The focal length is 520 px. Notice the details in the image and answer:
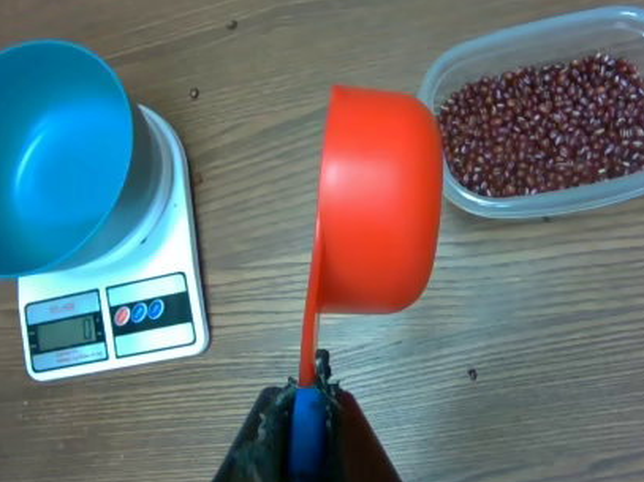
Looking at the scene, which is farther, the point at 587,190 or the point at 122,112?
the point at 122,112

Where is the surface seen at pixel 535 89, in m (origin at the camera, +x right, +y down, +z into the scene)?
(0.143, -0.102, 0.340)

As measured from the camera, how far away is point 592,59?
1.108 feet

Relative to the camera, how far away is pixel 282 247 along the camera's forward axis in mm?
400

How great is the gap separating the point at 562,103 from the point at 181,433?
1.174 feet

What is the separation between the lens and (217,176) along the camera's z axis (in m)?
0.422

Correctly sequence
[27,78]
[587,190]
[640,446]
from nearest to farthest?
[587,190]
[640,446]
[27,78]

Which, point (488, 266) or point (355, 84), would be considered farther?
point (355, 84)

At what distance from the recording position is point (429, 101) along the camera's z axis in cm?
32.1

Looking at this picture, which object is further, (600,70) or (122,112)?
(122,112)

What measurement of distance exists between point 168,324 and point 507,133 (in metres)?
0.278

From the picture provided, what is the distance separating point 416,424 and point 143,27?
41.1 centimetres

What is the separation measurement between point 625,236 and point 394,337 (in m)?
0.174

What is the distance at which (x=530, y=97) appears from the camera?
0.339 m

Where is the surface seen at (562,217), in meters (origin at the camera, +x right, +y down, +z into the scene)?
(0.170, -0.017, 0.362)

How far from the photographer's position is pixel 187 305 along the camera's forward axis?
1.268ft

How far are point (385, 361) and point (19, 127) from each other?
1.104 feet

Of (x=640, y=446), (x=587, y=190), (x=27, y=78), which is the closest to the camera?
(x=587, y=190)

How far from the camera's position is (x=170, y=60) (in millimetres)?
453

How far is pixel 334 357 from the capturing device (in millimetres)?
377

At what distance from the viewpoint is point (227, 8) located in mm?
452

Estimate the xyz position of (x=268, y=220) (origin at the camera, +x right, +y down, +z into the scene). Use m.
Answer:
(-0.042, -0.016, 0.406)

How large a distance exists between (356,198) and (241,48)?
37.6 cm
